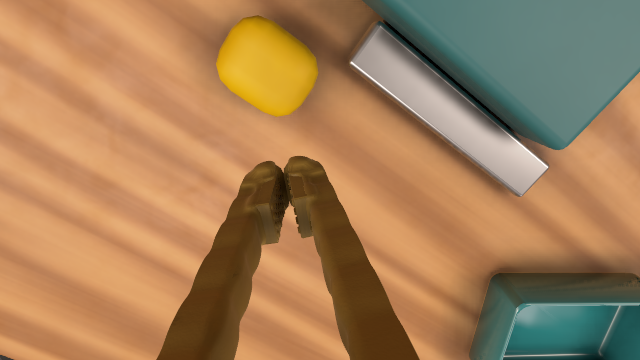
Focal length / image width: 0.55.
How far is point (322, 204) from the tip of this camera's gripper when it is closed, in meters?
0.045

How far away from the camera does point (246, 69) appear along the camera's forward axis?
0.683 feet

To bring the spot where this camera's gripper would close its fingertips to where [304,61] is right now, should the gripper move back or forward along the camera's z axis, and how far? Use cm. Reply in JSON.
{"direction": "forward", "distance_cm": 4.1}

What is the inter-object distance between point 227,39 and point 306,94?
0.184ft

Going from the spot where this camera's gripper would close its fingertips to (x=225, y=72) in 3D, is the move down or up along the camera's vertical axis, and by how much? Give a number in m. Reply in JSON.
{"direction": "up", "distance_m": 0.066}

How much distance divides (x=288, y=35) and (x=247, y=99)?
4.5cm

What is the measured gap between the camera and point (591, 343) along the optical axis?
375 mm

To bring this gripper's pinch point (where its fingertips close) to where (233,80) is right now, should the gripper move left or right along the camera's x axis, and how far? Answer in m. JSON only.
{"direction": "left", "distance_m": 0.035}

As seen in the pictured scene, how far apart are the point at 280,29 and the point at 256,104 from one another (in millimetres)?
46

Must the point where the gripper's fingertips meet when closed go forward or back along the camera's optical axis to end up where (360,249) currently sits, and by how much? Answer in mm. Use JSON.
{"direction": "back", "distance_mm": 72}

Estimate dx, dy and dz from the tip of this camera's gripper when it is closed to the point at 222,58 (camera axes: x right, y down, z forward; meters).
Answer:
(-0.041, -0.074, 0.039)

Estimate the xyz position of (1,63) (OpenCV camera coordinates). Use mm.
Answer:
(-210, -77, 237)

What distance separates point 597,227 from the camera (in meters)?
0.325

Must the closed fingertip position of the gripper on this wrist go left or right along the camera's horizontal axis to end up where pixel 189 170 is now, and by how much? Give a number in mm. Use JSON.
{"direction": "left", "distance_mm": 84}

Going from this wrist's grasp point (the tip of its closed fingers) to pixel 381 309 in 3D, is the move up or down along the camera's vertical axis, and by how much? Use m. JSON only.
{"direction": "down", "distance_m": 0.026}

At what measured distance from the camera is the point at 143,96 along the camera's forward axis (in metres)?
0.252

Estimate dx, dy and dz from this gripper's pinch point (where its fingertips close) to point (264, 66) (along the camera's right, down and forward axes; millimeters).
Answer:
(-16, -68, 36)

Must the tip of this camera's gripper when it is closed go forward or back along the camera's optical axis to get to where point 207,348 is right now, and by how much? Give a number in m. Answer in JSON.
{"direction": "back", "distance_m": 0.094}

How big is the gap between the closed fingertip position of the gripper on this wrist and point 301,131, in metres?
0.105

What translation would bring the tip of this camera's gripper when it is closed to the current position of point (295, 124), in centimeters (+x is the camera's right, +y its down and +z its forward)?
(-0.2, -4.4, 9.5)
